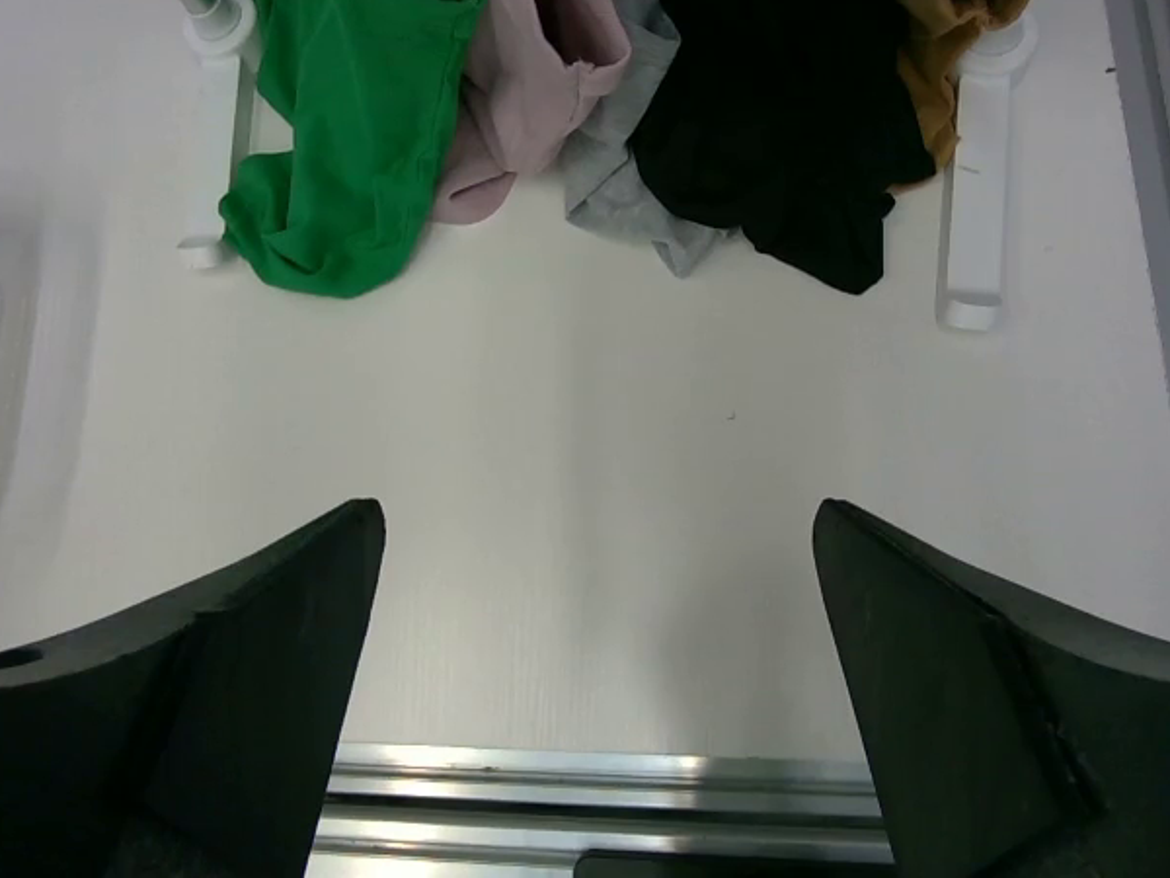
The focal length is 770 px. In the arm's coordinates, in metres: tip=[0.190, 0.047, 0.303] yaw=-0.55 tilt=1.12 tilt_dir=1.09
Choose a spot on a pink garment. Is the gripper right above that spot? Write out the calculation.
Pink garment: at (550, 49)
Where the gripper would land: (682, 579)
Offset right in the picture ≈ -0.041 m
Offset up in the picture ≈ 0.221 m
Picture right, in the arm's axes = (cos(yaw), sin(yaw)) = (cos(-0.55), sin(-0.55)) = (0.853, -0.523)
Picture up, in the arm's axes = (-sin(yaw), cos(yaw)) = (0.523, 0.853)
Move = offset right × picture right + offset up × picture up = -0.041 × (0.853, -0.523) + 0.221 × (0.523, 0.853) = (0.081, 0.210) m
New position = tip + move = (0.190, 0.047) + (0.081, 0.210) = (0.271, 0.257) m
Length of the move = √(0.081² + 0.210²) = 0.225 m
Lined up (within 0.02 m)? 0.225 ≥ 0.02, so no
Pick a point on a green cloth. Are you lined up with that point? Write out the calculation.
Green cloth: at (365, 20)
Where the gripper would land: (682, 579)
Offset right in the picture ≈ -0.129 m
Offset up in the picture ≈ 0.249 m
Picture right, in the arm's axes = (cos(yaw), sin(yaw)) = (cos(-0.55), sin(-0.55)) = (0.853, -0.523)
Picture up, in the arm's axes = (-sin(yaw), cos(yaw)) = (0.523, 0.853)
Move = offset right × picture right + offset up × picture up = -0.129 × (0.853, -0.523) + 0.249 × (0.523, 0.853) = (0.020, 0.280) m
New position = tip + move = (0.190, 0.047) + (0.020, 0.280) = (0.210, 0.327) m
Length of the move = √(0.020² + 0.280²) = 0.281 m
Lined up (within 0.02 m)? 0.281 ≥ 0.02, so no
